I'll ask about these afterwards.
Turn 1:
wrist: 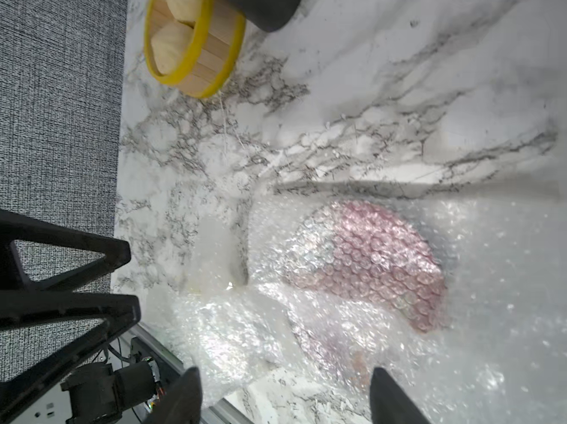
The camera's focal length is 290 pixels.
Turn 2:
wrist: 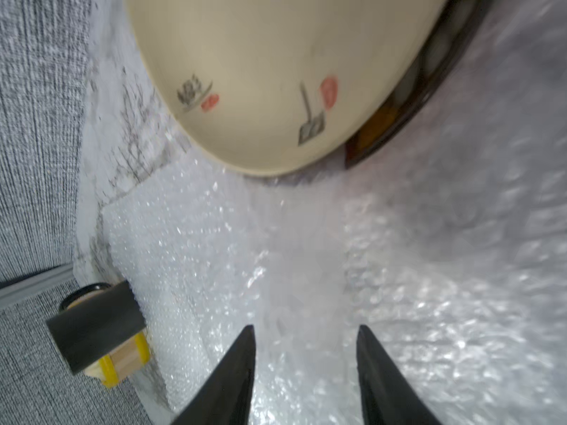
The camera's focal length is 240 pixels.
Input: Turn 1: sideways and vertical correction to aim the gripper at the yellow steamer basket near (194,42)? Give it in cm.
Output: Slide 11.9 centimetres to the left and 11.6 centimetres up.
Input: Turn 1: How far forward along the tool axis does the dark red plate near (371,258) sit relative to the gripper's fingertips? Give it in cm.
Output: 14.7 centimetres in the pointing direction.
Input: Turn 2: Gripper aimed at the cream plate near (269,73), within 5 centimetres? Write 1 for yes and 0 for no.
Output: 0
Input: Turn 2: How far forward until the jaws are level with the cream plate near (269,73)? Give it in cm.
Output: Approximately 5.8 centimetres.
